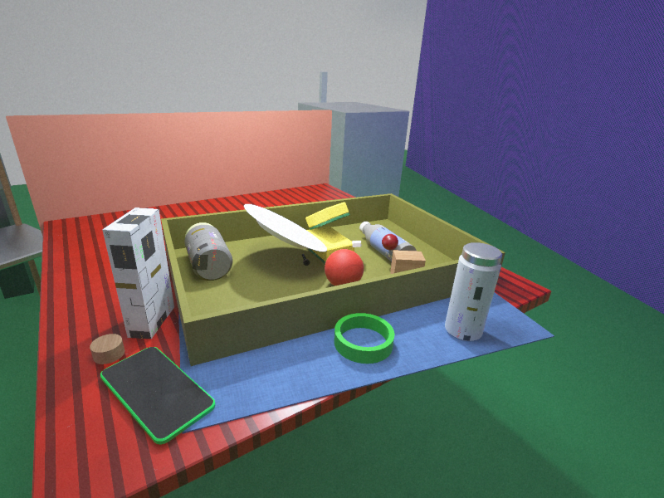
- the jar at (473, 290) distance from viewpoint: 568 millimetres
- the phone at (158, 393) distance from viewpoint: 478 millimetres
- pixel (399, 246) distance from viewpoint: 802 millimetres
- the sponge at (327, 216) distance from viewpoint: 827 millimetres
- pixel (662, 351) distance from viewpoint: 2000 millimetres
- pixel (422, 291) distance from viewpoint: 688 millimetres
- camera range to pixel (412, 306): 694 millimetres
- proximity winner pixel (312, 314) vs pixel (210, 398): Pixel (210, 398)
